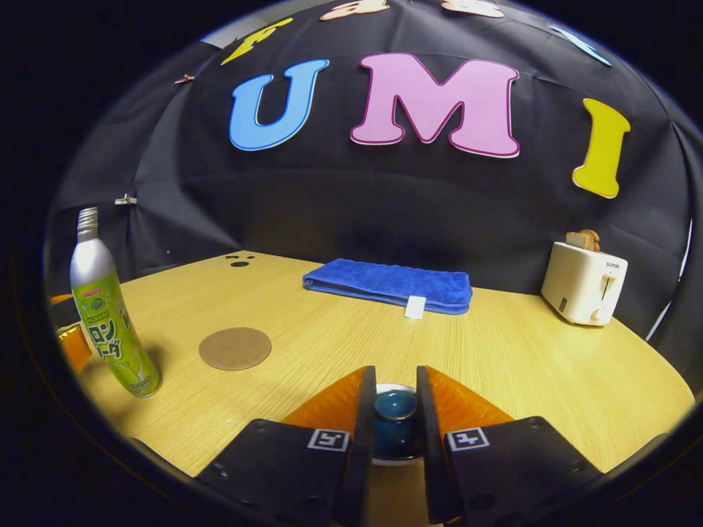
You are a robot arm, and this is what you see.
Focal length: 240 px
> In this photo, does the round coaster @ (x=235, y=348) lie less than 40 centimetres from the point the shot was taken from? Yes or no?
Yes
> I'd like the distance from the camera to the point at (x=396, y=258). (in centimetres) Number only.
59.4
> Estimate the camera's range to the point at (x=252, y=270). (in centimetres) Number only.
61.9
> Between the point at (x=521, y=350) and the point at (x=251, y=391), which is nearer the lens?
point at (x=251, y=391)
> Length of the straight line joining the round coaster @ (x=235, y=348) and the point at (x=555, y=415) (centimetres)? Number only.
38.1
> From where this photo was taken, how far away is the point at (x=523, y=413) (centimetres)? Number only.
13.7
